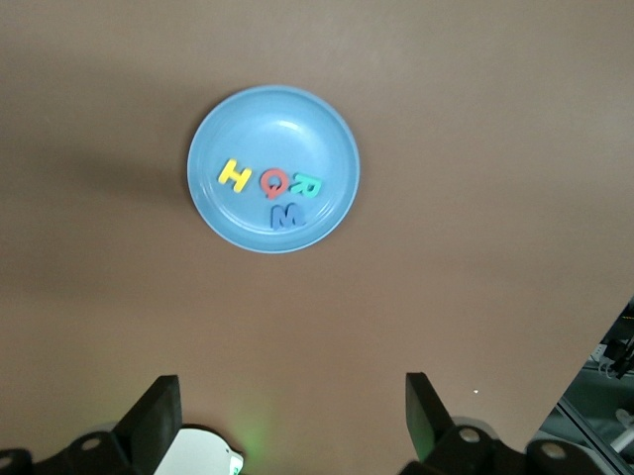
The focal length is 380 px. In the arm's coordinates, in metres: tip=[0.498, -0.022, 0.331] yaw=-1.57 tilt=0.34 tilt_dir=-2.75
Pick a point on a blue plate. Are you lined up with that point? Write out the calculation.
Blue plate: pixel (273, 162)
Spot straight below the gripper: (270, 178)
Error right in the image: about 0.005 m
Error up in the image: about 0.017 m
Image right, in the arm's axes = (cos(yaw), sin(yaw)) = (cos(-1.57), sin(-1.57)) = (0.001, -1.000)
Image up, in the arm's axes = (-sin(yaw), cos(yaw)) = (1.000, 0.001)
Move = error right * image right + error up * image up = 0.005 * (0.001, -1.000) + 0.017 * (1.000, 0.001) = (0.017, -0.005) m
Target = tip + move = (0.498, -0.022) + (0.017, -0.005) = (0.515, -0.027) m
Length of the move = sqrt(0.017^2 + (-0.005)^2) = 0.018 m
Lined up (within 0.02 m)? 0.018 < 0.02, so yes
